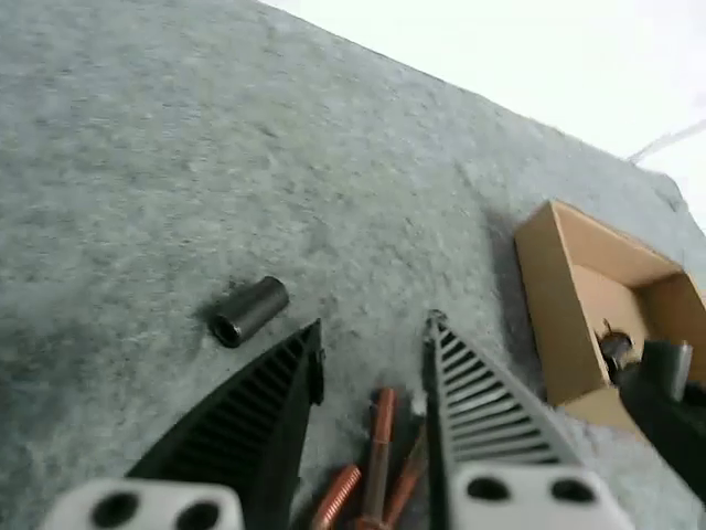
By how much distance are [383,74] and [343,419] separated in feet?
0.984

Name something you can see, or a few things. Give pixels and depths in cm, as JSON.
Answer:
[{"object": "loose sleeve", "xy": [248, 310], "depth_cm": 20.3}]

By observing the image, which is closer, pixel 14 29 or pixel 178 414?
pixel 178 414

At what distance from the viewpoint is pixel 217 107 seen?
0.934ft

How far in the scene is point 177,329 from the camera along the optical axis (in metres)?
0.197

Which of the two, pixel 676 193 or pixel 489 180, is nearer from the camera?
pixel 489 180

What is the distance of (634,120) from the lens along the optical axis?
0.578 m

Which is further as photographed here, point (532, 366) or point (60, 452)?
point (532, 366)

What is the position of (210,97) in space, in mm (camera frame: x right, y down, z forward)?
(-82, -97, 286)

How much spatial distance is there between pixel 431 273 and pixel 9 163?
21.3cm

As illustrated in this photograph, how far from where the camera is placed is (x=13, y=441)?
15.1 cm

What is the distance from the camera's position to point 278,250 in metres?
0.247

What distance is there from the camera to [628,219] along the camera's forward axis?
49.9cm

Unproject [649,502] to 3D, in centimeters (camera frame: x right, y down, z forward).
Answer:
(16.3, 12.9, 27.1)

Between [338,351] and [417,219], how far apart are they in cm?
12.5

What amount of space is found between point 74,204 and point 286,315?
99 millimetres

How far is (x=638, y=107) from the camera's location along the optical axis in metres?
0.562

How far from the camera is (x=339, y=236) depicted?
27.3 cm
